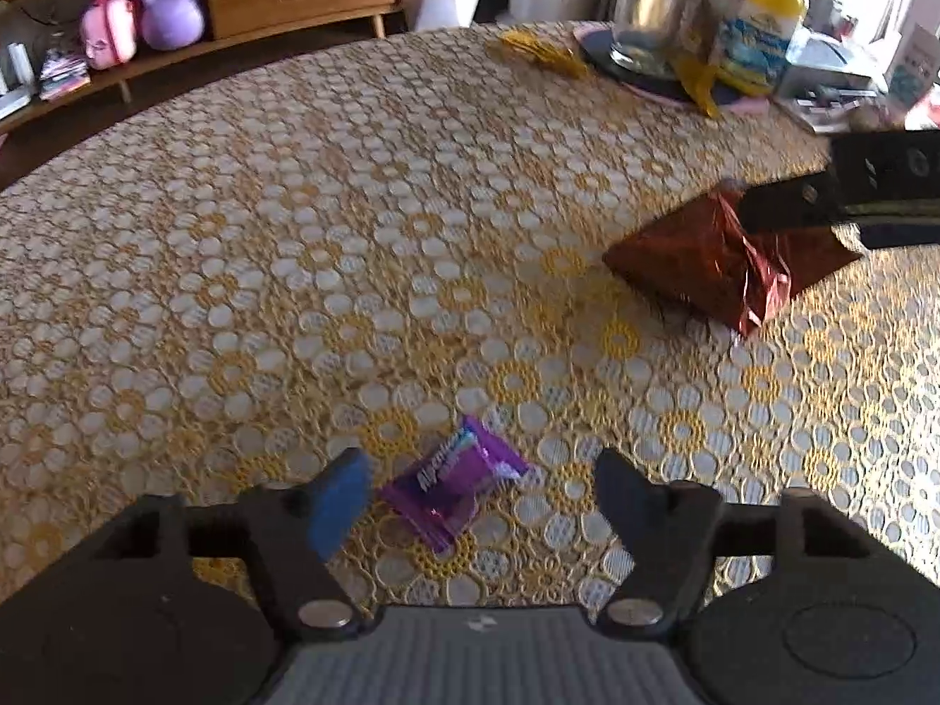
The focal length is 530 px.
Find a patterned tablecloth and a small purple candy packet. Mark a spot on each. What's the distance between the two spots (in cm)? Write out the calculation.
Patterned tablecloth: pixel (288, 257), depth ≈ 22.6 cm
Small purple candy packet: pixel (455, 487), depth ≈ 16.4 cm
Gap across the image ≈ 11.4 cm
Depth gap = 22.6 - 16.4 = 6.2 cm
Straight-line distance = sqrt(gap across the image^2 + depth gap^2) = sqrt(11.4^2 + 6.2^2) = 13.0 cm
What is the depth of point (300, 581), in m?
0.066
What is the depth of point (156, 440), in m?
0.169
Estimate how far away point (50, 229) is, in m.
0.230
